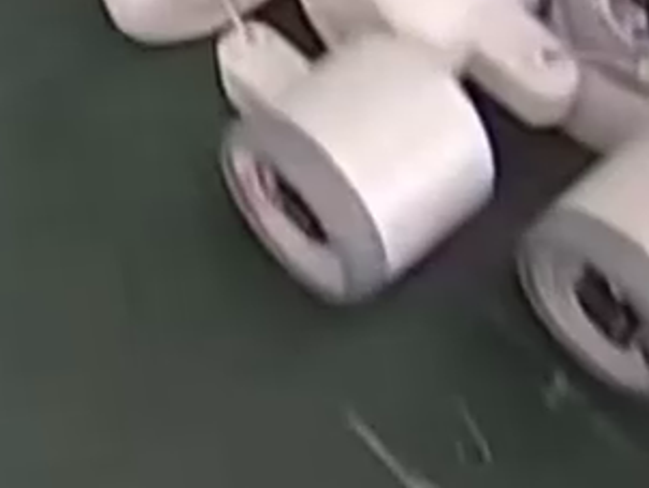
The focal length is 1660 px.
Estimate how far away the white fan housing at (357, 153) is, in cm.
46.4
